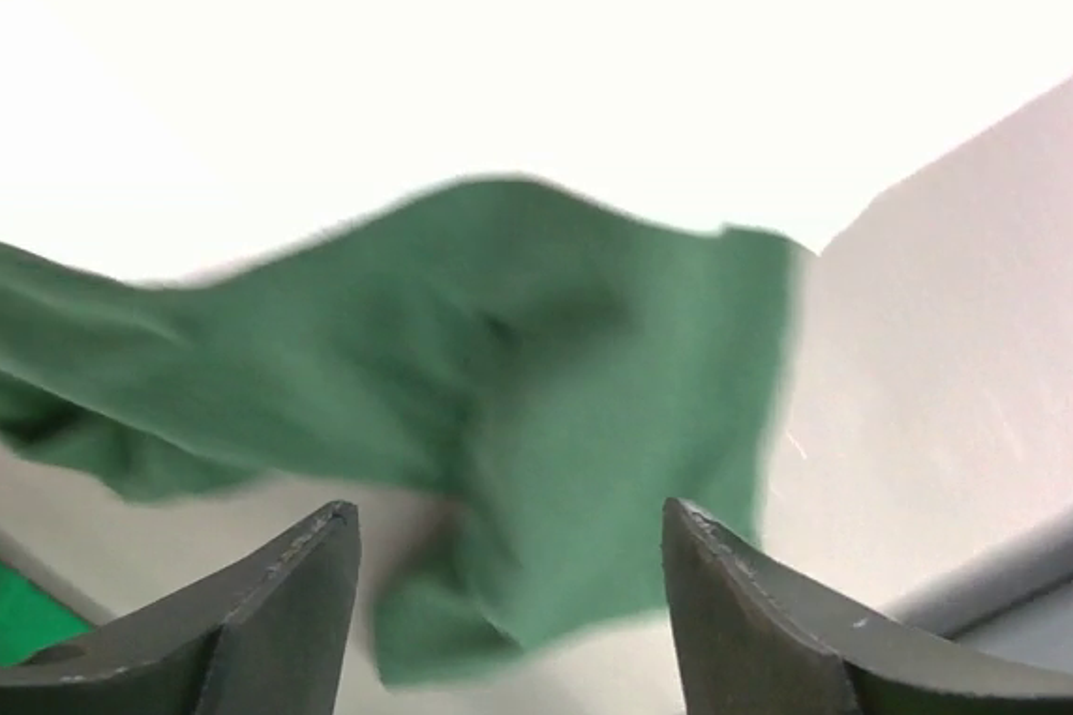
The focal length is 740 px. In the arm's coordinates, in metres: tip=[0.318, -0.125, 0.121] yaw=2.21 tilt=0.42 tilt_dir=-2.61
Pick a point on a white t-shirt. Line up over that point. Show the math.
White t-shirt: at (120, 122)
Where the gripper would land: (498, 364)
Gap right in the image ≈ -0.105 m
Gap up in the image ≈ 0.070 m
Image right, in the arm's axes = (cos(yaw), sin(yaw)) = (cos(2.21), sin(2.21)) = (-0.597, 0.803)
Image up, in the arm's axes = (-sin(yaw), cos(yaw)) = (-0.803, -0.597)
Move = gap right × image right + gap up × image up = -0.105 × (-0.597, 0.803) + 0.070 × (-0.803, -0.597) = (0.006, -0.126) m
Goal = tip + move = (0.318, -0.125) + (0.006, -0.126) = (0.324, -0.251) m
Length of the move = √(0.006² + (-0.126)²) = 0.126 m
Already lined up (within 0.02 m)? 0.126 ≥ 0.02, so no
